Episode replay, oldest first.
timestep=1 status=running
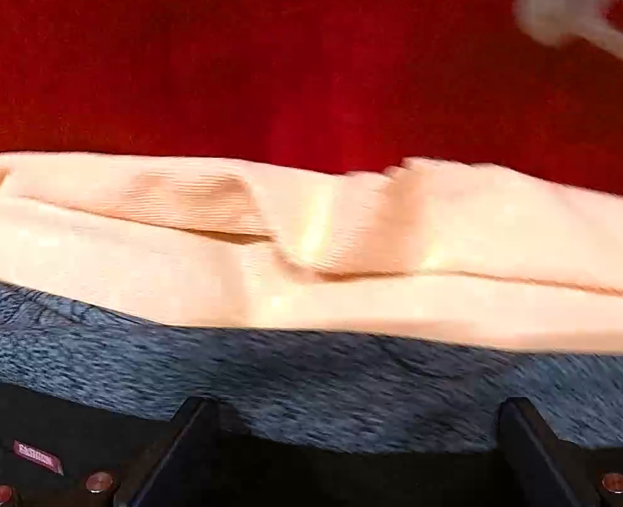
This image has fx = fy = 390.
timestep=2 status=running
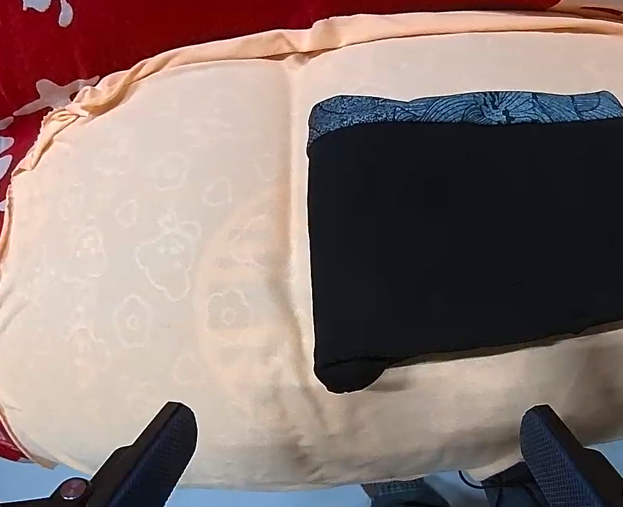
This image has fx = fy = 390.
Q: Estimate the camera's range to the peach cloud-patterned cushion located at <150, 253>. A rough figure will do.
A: 389 mm
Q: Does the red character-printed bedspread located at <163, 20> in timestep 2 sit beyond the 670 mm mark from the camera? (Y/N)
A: N
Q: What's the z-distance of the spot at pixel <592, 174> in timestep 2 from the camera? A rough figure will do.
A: 237 mm
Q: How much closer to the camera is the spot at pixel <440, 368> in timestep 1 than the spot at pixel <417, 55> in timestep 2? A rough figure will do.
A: 301 mm
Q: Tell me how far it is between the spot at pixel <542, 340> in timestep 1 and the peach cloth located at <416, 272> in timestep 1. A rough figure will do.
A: 47 mm
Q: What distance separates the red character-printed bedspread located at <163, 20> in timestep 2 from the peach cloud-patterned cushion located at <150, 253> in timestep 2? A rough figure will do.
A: 310 mm
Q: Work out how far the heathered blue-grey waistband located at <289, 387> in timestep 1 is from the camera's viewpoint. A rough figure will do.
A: 118 mm
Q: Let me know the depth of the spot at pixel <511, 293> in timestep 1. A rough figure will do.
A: 109 mm
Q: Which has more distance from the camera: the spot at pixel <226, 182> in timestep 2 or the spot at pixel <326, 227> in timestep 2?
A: The spot at pixel <226, 182> in timestep 2
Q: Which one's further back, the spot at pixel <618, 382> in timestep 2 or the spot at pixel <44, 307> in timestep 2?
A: The spot at pixel <44, 307> in timestep 2
